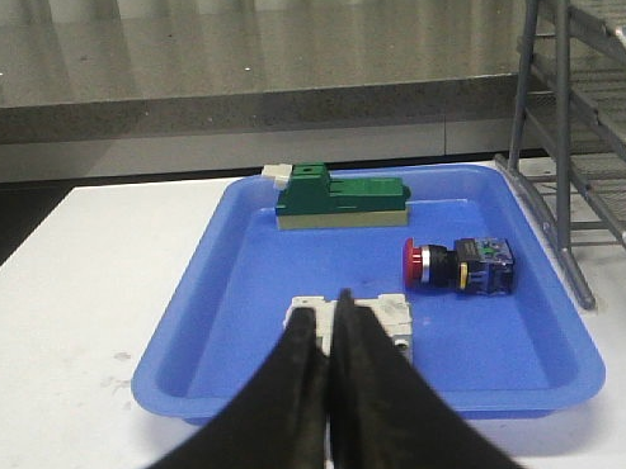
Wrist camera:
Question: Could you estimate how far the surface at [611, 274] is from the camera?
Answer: 46.3 cm, roughly.

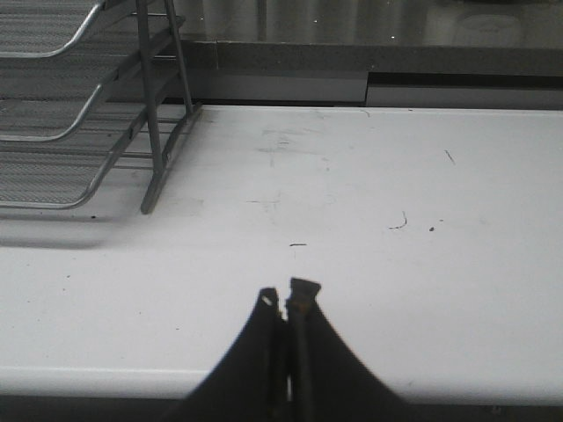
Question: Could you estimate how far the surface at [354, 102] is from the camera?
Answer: 67.7 cm, roughly.

